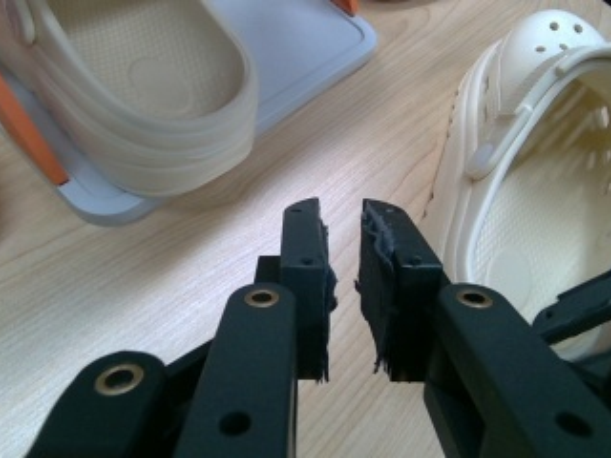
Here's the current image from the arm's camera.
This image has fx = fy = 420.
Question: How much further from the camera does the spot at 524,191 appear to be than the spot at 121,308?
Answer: 9.6cm

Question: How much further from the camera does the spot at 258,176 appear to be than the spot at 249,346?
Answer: 17.8cm

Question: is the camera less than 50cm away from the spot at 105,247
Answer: yes

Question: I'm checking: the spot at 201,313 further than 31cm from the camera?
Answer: no

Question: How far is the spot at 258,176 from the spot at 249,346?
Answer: 18.5cm

